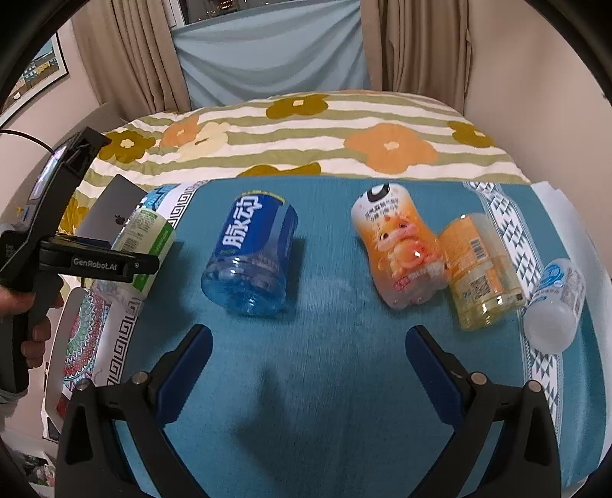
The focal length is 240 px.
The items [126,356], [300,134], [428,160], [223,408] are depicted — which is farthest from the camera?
[300,134]

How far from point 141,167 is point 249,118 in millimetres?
506

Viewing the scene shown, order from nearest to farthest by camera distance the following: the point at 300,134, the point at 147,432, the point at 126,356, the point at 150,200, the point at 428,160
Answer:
the point at 147,432
the point at 126,356
the point at 150,200
the point at 428,160
the point at 300,134

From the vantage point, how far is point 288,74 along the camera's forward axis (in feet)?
3.46

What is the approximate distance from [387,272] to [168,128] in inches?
51.32

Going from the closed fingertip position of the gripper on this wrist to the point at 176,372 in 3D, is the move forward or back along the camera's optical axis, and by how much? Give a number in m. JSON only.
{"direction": "back", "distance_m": 0.059}

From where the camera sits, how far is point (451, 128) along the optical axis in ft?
2.18

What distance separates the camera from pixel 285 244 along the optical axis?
0.18 metres

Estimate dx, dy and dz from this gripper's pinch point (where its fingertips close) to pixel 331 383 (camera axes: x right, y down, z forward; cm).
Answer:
(1.7, 5.3, 2.7)

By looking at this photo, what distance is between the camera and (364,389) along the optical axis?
0.492 ft

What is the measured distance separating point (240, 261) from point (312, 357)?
89 mm

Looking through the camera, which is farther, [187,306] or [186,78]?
[186,78]

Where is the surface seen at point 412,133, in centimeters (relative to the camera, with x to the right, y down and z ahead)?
(35.6, -42.9, 64.5)

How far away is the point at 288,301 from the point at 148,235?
0.16 metres

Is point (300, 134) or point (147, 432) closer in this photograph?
point (147, 432)

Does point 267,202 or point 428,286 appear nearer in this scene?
point 428,286

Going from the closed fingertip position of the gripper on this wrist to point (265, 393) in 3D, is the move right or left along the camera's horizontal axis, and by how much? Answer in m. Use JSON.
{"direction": "left", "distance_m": 0.032}

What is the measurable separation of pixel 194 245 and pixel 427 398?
275 millimetres

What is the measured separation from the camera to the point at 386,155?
1.957 feet

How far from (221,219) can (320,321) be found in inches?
6.73

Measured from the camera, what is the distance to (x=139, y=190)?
1.904 ft

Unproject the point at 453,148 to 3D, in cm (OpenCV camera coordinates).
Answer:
(47.0, -36.0, 58.2)

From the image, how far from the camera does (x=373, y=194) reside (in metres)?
0.17

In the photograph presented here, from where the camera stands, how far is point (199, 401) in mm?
156

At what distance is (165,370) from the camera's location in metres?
0.07

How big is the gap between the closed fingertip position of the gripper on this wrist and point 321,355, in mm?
54

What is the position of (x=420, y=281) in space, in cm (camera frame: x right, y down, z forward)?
(7.5, 1.3, 14.1)
